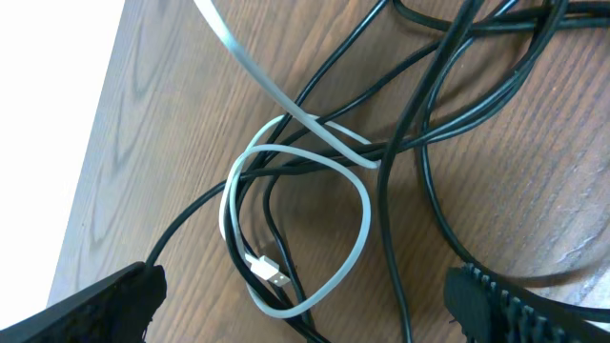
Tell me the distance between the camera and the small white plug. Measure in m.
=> It's about 0.203 meters away.
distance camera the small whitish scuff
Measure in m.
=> 0.127 meters from the camera.
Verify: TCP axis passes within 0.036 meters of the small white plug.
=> no
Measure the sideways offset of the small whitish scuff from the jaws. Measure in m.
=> Estimate: 0.116 meters to the right.
